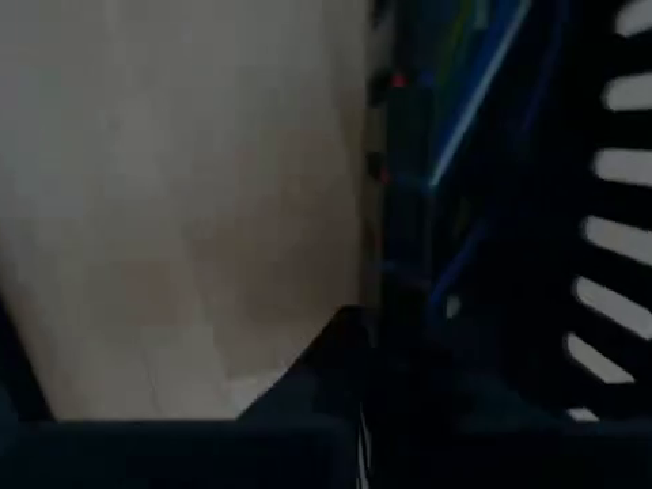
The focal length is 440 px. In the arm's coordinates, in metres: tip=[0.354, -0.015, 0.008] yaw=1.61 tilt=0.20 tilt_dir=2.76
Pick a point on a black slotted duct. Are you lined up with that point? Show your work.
Black slotted duct: at (621, 204)
Where the gripper would land: (362, 312)
Error right in the picture ≈ 0.057 m
Error up in the picture ≈ 0.030 m
Picture right, in the arm's axes = (cos(yaw), sin(yaw)) = (cos(1.61), sin(1.61)) = (-0.039, 0.999)
Picture up, in the arm's axes = (-sin(yaw), cos(yaw)) = (-0.999, -0.039)
Move = error right * picture right + error up * picture up = 0.057 * (-0.039, 0.999) + 0.030 * (-0.999, -0.039) = (-0.032, 0.056) m
Target = tip + move = (0.354, -0.015) + (-0.032, 0.056) = (0.322, 0.041) m
Length of the move = sqrt((-0.032)^2 + 0.056^2) = 0.064 m
Lined up (within 0.02 m)? 0.064 >= 0.02, so no
